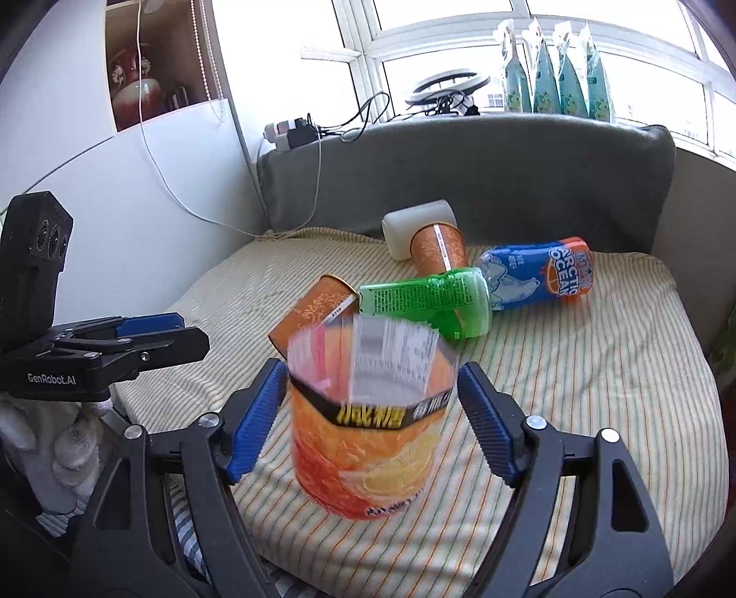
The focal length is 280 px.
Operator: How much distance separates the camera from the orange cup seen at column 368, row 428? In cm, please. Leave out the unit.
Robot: 9.6
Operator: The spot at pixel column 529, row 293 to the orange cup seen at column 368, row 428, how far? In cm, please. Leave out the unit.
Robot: 22.5
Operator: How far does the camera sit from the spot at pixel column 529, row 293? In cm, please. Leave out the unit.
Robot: 24.9
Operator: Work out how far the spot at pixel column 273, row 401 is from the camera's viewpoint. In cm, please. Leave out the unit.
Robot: 9.7
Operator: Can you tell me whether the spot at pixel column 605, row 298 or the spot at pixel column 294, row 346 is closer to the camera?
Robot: spot at pixel column 294, row 346
